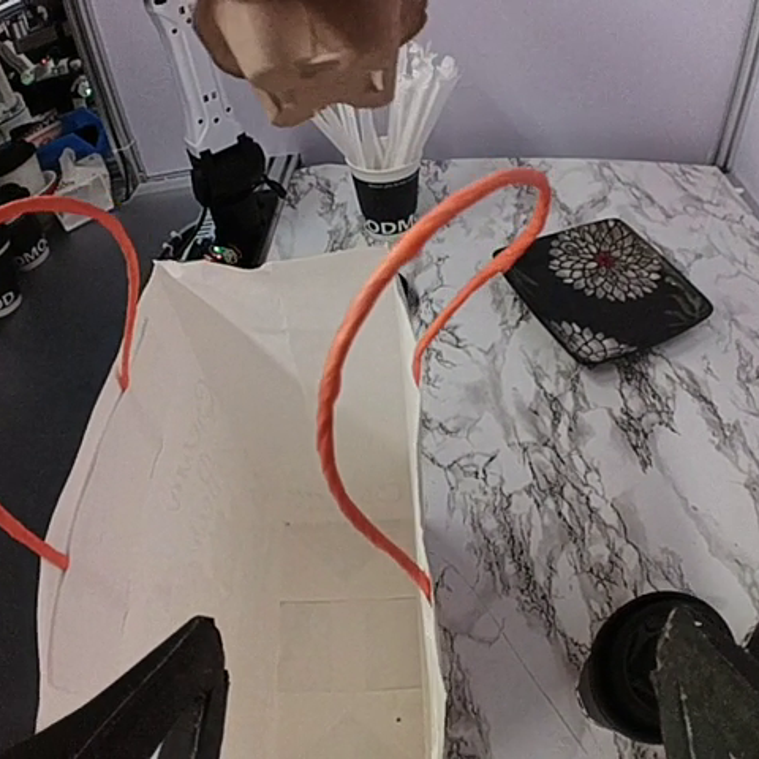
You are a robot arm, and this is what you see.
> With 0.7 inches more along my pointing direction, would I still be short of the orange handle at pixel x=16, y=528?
yes
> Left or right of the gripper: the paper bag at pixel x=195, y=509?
I'm going with left.
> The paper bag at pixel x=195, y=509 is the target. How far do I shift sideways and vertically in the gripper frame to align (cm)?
It's 12.1 centimetres to the left and 8.1 centimetres down in the gripper's frame.
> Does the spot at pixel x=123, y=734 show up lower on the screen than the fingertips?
Yes.
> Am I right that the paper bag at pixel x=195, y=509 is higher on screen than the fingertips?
Yes.
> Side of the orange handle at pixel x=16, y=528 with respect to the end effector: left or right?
Going by the photo, left.
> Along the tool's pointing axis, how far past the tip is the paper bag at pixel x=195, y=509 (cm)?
Close to 13.3 centimetres.
